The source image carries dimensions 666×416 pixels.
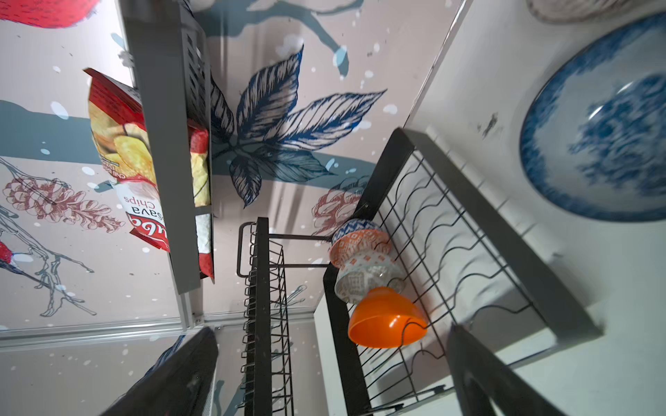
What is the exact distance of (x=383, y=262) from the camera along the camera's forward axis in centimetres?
35.8

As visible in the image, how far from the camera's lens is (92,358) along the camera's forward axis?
2.127ft

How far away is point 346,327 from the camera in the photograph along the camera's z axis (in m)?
0.530

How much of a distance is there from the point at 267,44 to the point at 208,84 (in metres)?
0.164

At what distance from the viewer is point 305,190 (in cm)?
54.9

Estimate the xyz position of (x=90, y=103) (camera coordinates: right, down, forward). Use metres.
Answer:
(-0.290, -0.114, 0.280)

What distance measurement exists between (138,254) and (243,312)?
1.302 ft

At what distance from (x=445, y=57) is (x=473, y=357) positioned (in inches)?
16.07

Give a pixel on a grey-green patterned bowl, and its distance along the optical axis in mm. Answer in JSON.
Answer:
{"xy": [363, 279], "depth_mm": 403}

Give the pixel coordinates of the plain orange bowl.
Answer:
(385, 319)

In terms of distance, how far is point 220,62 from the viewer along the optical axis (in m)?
0.358

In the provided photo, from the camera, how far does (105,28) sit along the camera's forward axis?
0.307m

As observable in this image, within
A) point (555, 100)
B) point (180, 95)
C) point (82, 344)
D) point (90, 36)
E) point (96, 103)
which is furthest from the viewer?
point (82, 344)

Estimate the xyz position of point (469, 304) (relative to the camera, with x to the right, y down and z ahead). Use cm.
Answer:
(16.1, 11.0, 27.3)

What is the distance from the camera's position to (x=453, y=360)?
0.282ft

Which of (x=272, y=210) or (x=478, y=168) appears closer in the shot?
(x=478, y=168)

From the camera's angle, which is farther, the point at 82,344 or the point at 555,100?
the point at 82,344

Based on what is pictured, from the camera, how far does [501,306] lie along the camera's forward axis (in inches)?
9.37

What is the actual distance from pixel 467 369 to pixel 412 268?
300 millimetres
